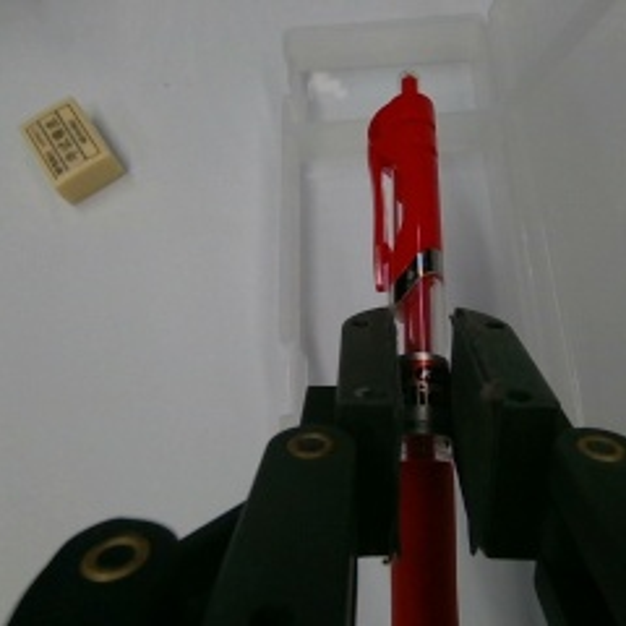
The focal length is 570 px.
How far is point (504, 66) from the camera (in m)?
0.217
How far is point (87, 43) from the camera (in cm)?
23.3
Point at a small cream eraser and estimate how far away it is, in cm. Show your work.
Pixel: (79, 163)
Endpoints: (45, 113), (96, 189)
Size in pixels = √((96 − 45)² + (189 − 113)²) = 92 px
True size ≈ 3.4 cm
Depth = focal length × true size ÷ size in pixels = 570 × 3.4 ÷ 92 = 21.1 cm
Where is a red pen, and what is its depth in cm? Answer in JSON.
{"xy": [400, 126], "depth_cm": 11.4}
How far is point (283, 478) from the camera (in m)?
0.062
